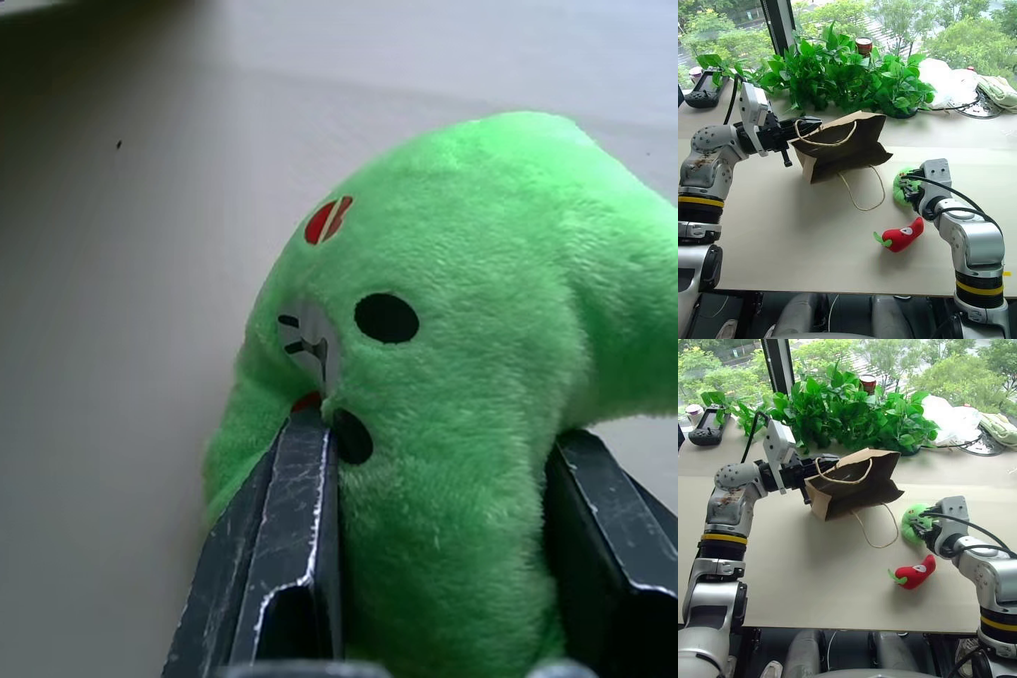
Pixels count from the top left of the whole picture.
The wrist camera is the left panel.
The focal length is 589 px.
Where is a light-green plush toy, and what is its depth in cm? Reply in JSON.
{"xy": [504, 342], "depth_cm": 7.3}
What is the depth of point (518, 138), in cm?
9.2
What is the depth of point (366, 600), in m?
0.073
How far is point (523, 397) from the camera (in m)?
0.073
